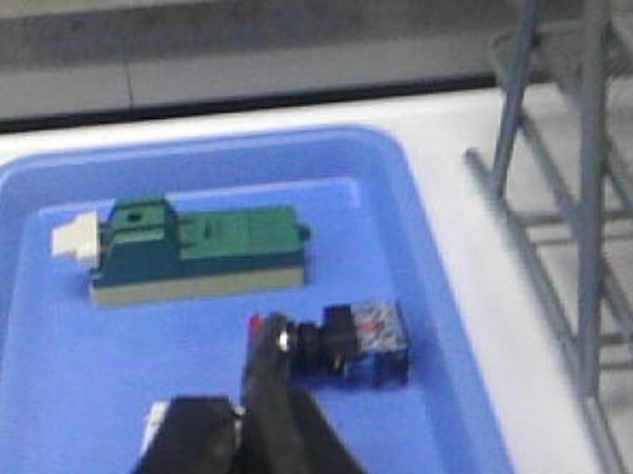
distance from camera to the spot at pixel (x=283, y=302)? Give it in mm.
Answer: about 577mm
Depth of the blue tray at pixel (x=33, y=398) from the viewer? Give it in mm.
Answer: about 529mm
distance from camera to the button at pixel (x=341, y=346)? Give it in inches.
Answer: about 20.1in
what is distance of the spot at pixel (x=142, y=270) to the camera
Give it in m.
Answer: about 0.563m
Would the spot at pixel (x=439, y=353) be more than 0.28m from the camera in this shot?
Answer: yes
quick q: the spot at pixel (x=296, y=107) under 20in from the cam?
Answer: no
